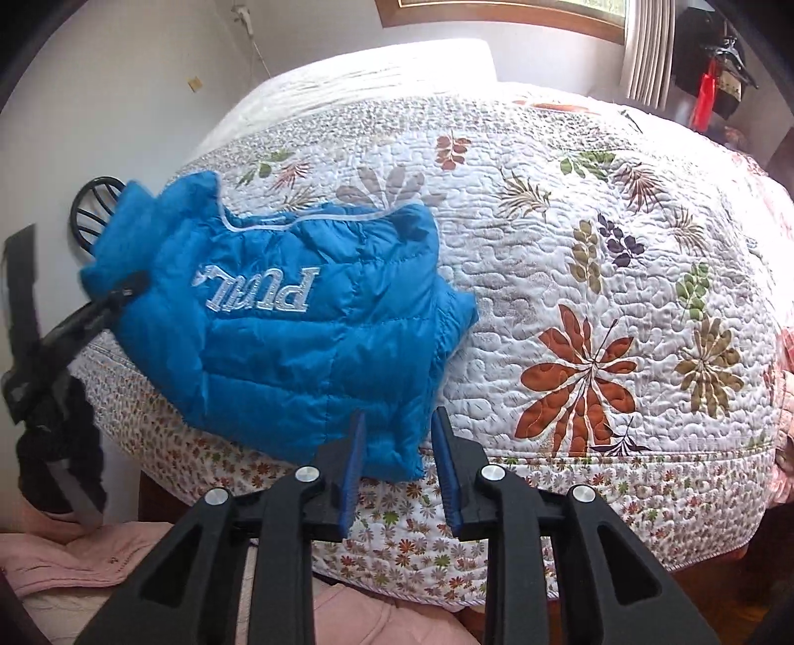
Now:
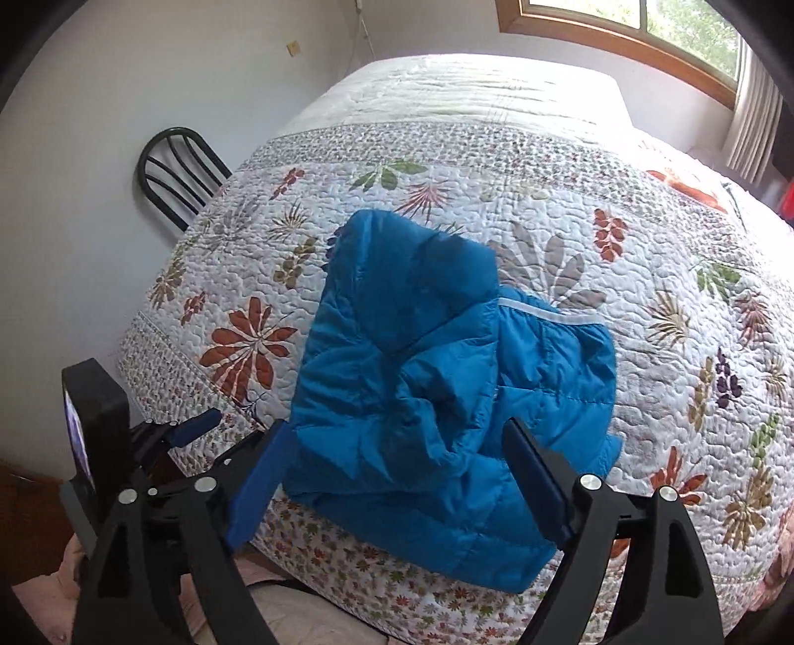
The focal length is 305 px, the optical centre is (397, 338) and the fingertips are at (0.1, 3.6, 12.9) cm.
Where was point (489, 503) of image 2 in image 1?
[326, 360]
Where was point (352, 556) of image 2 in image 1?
[247, 475]
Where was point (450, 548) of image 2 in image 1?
[307, 419]
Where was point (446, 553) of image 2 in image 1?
[306, 425]
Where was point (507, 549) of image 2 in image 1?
[362, 408]
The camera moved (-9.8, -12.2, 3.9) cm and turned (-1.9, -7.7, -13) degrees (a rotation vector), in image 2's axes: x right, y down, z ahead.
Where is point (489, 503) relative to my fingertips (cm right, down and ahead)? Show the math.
Match in image 1: (326, 360)
Lens distortion: too large to triangulate
Depth ≈ 20.2 cm
Right of the camera ≈ 7.1 cm
Down from the camera ≈ 12.7 cm
Offset = (right, down, depth) - fingertips = (7.1, 12.7, 20.2) - (0.1, 3.6, 12.9) = (7.0, 9.1, 7.3) cm
Between the fingers? no
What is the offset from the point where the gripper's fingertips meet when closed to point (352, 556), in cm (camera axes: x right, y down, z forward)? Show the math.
Match in image 1: (247, 475)
Lens distortion: too large to triangulate
Depth ≈ 24.6 cm
Right of the camera ≈ -4.5 cm
Down from the camera ≈ 21.9 cm
Offset = (right, down, depth) - fingertips = (-4.5, 21.9, 24.6) - (0.1, 3.6, 12.9) = (-4.6, 18.3, 11.7) cm
Between the fingers? no
